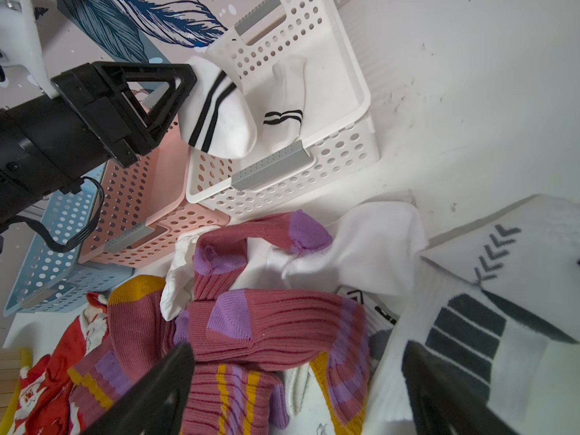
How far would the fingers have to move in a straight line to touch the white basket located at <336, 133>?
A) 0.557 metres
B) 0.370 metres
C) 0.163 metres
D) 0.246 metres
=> C) 0.163 metres
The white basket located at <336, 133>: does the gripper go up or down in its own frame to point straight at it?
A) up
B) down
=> A) up
